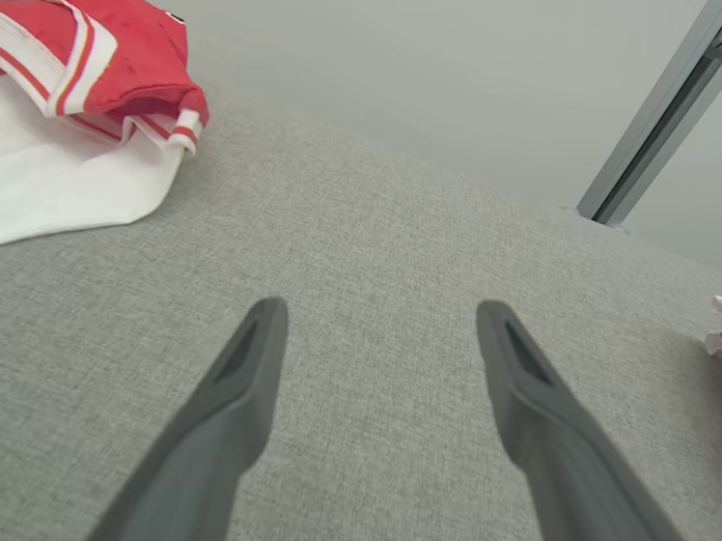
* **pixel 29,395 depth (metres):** 0.17
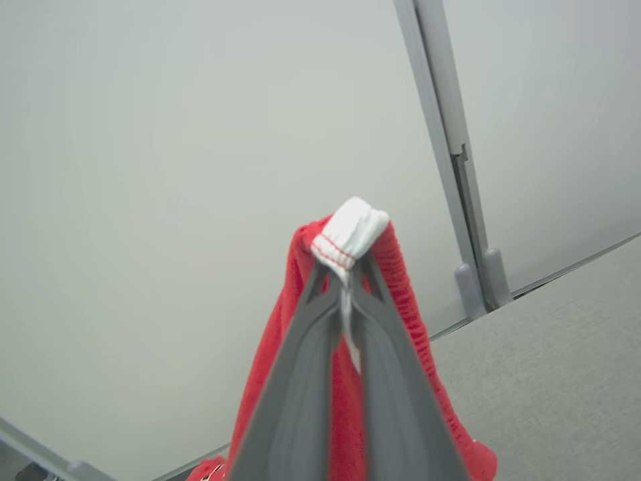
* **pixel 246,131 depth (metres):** 0.42
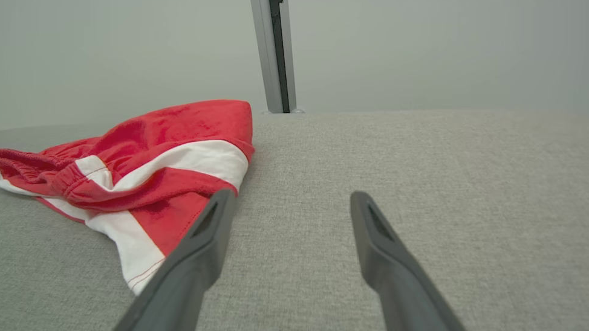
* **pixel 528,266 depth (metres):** 0.17
